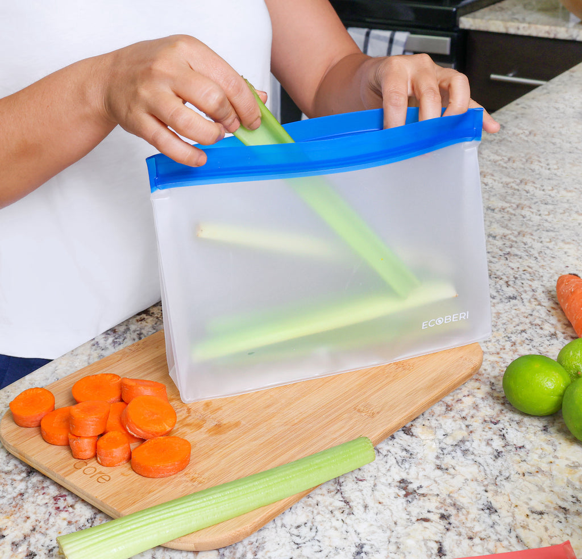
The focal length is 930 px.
- longest dimension the blue zipper seal
- 24.6 centimeters
- Quick one: depth of the blue zipper seal?
- 67.4 centimeters
- Is it the green lime @ (535, 384) or the striped kitchen towel that's farther from the camera?
- The striped kitchen towel
- Need the celery stick @ (317, 321)'s length.
- 20.9 centimeters
- What does the green lime @ (535, 384) measure across?
- 4.5 centimeters
- I'm wondering whether the reusable storage bag @ (321, 251) is less wide than 50 centimeters.
- Yep
